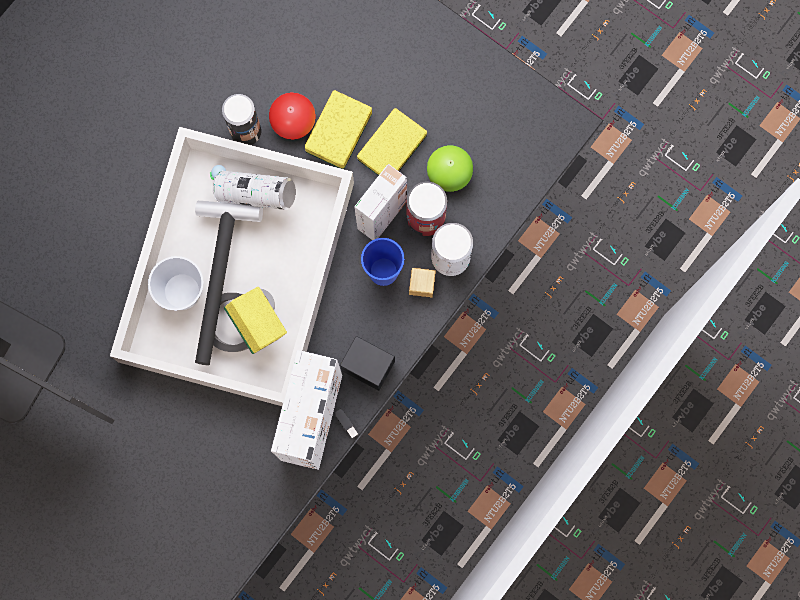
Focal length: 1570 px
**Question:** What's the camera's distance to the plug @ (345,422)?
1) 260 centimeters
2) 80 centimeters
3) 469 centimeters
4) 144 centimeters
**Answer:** 1

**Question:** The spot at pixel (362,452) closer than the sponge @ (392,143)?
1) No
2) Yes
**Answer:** 1

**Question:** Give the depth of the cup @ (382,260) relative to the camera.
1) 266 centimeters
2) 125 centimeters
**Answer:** 1

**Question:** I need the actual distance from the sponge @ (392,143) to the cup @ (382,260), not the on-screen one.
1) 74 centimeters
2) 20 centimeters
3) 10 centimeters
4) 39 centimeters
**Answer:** 2

